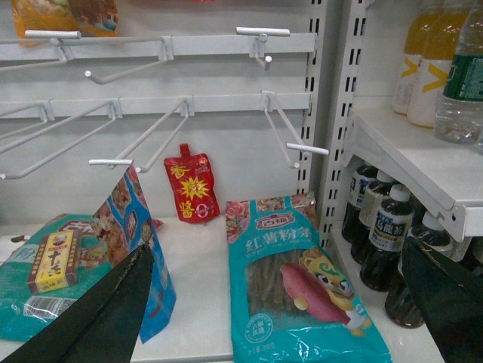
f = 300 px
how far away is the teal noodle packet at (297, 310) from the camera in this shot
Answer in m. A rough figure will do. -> It's about 0.42 meters away.
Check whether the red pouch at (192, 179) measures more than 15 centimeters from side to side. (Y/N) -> N
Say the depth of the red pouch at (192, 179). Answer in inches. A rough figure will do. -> Close to 25 inches.
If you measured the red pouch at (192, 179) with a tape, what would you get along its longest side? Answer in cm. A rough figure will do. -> around 18 centimeters
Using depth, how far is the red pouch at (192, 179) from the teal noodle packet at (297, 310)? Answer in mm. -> It's about 345 millimeters.
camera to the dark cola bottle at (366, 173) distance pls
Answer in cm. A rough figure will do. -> Approximately 61 centimeters.
